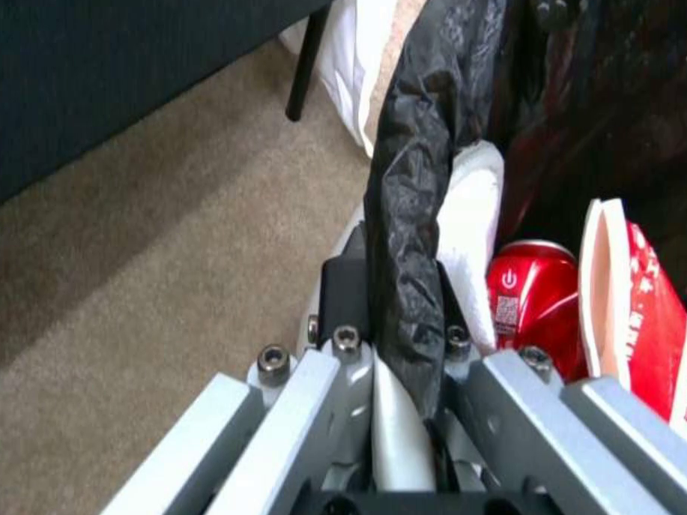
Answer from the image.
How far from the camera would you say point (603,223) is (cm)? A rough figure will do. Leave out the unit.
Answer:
16
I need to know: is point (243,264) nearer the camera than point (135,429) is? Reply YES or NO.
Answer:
NO
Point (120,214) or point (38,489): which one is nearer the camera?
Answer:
point (38,489)
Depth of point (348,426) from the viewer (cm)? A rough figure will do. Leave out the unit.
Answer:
9
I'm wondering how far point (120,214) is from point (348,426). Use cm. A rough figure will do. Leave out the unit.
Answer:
45
